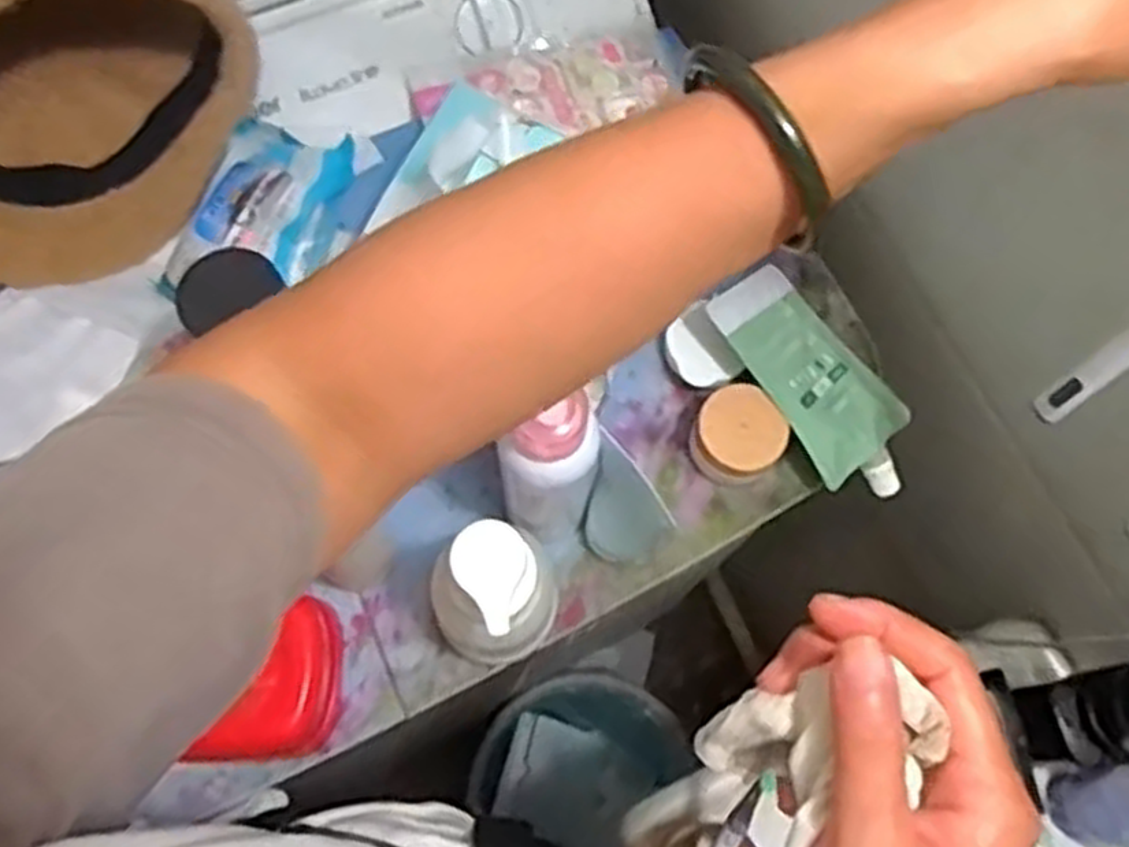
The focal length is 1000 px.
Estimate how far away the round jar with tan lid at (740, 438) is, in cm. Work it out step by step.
Opposite edges: (689, 434), (790, 434)
Physical size ≈ 6.3 cm
Size in pixels = 790 − 689 = 101 px
Distance = focal length × physical size ÷ size in pixels = 1000 × 6.3 ÷ 101 = 62.4 cm
